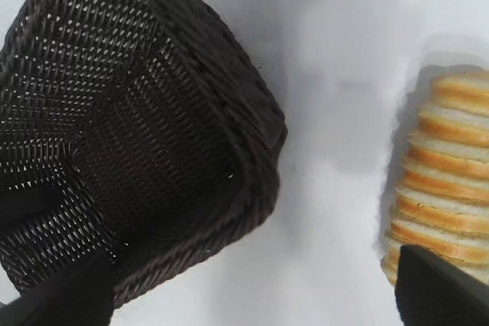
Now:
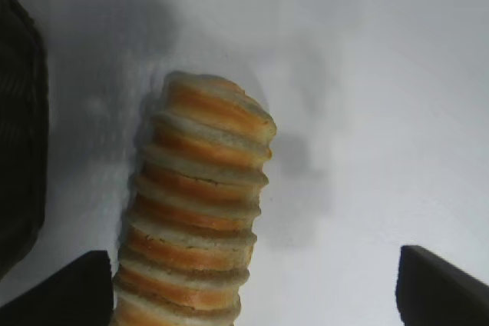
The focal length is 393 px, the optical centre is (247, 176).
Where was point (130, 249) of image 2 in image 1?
[402, 213]
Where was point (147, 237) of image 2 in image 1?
[419, 204]
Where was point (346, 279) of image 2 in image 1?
out of view
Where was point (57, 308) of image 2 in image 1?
on the gripper
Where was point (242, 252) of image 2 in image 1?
out of view
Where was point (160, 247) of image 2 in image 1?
[431, 212]
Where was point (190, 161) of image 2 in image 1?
[461, 145]
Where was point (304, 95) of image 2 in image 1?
out of view
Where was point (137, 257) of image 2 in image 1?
[409, 219]
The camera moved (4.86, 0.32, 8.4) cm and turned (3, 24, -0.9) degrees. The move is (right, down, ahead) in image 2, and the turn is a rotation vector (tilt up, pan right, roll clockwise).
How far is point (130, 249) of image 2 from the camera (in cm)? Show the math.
In image 1: (402, 213)
Lens distortion: small
Corrected for the turn = (402, 213) rotated by (-3, -24, 0.9) degrees = (230, 232)
Parallax in x = 230 - 130 = 100 px
Pixels from centre = 230 - 247 = -17 px
Depth = (focal length * move right - pixels from centre * move ahead) / parallax = (393 * 4.86 - (-17) * 8.4) / 100 = (1909.98 - (-142.8)) / 100 = 2052.78 / 100 = 20.5 cm
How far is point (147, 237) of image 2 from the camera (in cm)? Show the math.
In image 1: (419, 204)
Lens distortion: small
Corrected for the turn = (419, 204) rotated by (-3, -24, 0.9) degrees = (244, 223)
Parallax in x = 244 - 147 = 97 px
Pixels from centre = 244 - 247 = -3 px
Depth = (focal length * move right - pixels from centre * move ahead) / parallax = (393 * 4.86 - (-3) * 8.4) / 97 = (1909.98 - (-25.2)) / 97 = 1935.18 / 97 = 20.0 cm
